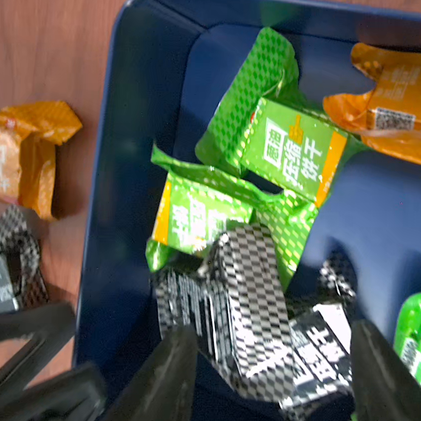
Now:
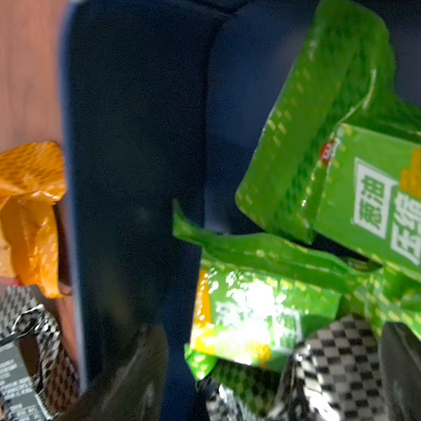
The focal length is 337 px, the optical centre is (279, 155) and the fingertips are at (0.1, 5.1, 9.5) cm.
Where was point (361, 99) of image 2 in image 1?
[274, 85]
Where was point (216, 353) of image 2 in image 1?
[169, 243]
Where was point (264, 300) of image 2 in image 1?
[205, 207]
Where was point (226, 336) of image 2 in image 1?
[177, 231]
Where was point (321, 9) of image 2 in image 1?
[260, 34]
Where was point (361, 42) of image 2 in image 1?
[278, 56]
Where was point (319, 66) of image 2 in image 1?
[255, 67]
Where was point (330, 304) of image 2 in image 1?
[246, 213]
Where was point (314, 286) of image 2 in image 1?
[237, 200]
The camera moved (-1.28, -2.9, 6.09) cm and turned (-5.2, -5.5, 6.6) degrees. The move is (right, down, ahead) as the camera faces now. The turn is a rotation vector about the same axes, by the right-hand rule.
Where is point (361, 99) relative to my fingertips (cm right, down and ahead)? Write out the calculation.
In image 1: (274, 85)
Lens distortion: small
With the camera's turn undone = (274, 85) rotated by (5.2, 5.5, -6.6) degrees = (297, 51)
Parallax in x = 297 - 361 = -64 px
Pixels from centre = 297 - 279 = 18 px
Depth = (focal length * move right - pixels from centre * move ahead) / parallax = (337 * (-1.28) - 18 * 6.09) / (-64) = (-431.36 - 109.62) / (-64) = -540.98 / (-64) = 8.5 cm
Right of the camera = (x - centre x) * depth / focal length = (361 - 279) * 8.5 / 337 = 2.1 cm
Down from the camera = (y - centre y) * depth / focal length = (99 - 155) * 8.5 / 337 = -1.4 cm
From the fingertips = (right, down, depth) - fingertips = (2.1, -1.4, 8.5) - (0.1, 5.1, 9.5) = (2.0, -6.5, -1.0) cm
Between the fingers? no
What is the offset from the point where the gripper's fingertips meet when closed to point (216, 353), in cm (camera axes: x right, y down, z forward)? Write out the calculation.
In image 1: (169, 243)
Lens distortion: small
With the camera's turn undone = (169, 243) rotated by (5.2, 5.5, -6.6) degrees = (214, 219)
Parallax in y = 219 - 353 = -134 px
Pixels from centre = 219 - 155 = 64 px
Depth = (focal length * move down - pixels from centre * move ahead) / parallax = (337 * (-2.9) - 64 * 6.09) / (-134) = (-977.3 - 389.76) / (-134) = -1367.06 / (-134) = 10.2 cm
Right of the camera: about -1.9 cm
Down from the camera: about 5.6 cm
From the fingertips = (right, down, depth) - fingertips = (-1.9, 5.6, 10.2) - (0.1, 5.1, 9.5) = (-2.0, 0.5, 0.7) cm
Between the fingers? yes
